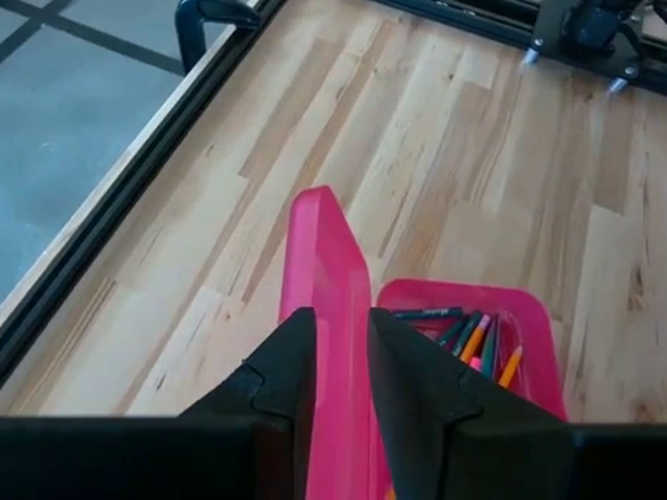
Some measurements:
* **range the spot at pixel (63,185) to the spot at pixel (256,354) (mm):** 1682
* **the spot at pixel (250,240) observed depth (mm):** 420
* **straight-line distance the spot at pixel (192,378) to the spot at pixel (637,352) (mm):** 386
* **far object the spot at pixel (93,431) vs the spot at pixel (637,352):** spot at pixel (637,352)
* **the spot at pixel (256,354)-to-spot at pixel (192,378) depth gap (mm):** 277
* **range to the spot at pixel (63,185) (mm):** 1473
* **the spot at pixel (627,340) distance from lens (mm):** 415
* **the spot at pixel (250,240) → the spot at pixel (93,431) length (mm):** 390
